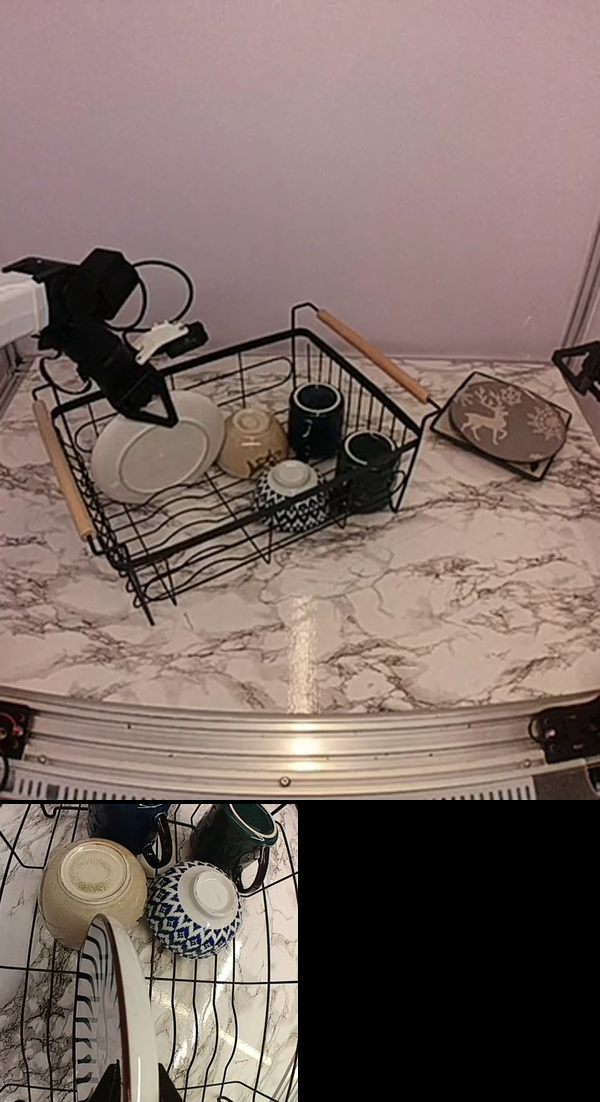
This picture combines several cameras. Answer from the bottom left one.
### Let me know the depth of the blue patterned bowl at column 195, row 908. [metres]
0.203 m

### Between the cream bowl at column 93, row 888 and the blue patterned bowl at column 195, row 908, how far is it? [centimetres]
9.5 cm

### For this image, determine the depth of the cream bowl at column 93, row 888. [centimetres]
16.6 cm

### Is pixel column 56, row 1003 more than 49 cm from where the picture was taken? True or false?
false

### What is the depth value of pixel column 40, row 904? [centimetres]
17.6 cm

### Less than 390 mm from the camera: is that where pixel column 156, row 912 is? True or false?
true

